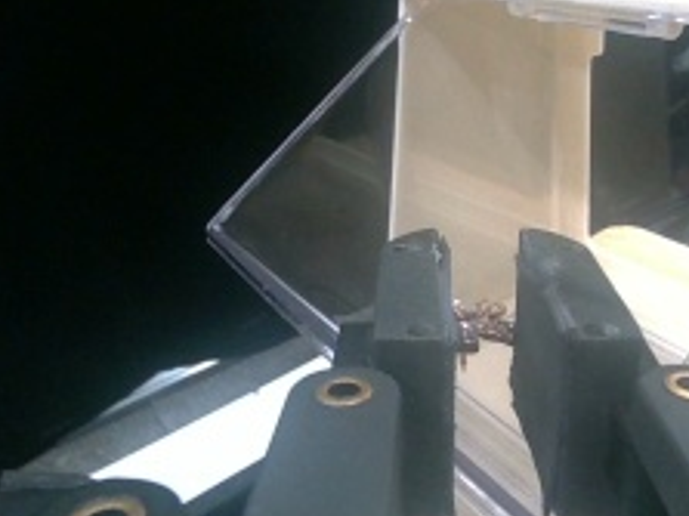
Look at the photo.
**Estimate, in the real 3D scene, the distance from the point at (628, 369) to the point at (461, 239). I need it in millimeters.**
About 165 millimeters apart.

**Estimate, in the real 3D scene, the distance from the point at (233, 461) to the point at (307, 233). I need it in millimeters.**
About 243 millimeters apart.

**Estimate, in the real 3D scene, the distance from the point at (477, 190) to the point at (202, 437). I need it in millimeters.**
About 272 millimeters apart.

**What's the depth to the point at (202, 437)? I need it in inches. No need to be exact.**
Its depth is about 17 inches.

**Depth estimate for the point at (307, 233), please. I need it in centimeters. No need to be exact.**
The point at (307, 233) sits about 20 centimeters away.

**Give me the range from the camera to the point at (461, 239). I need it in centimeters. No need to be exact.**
Depth: 24 centimeters.

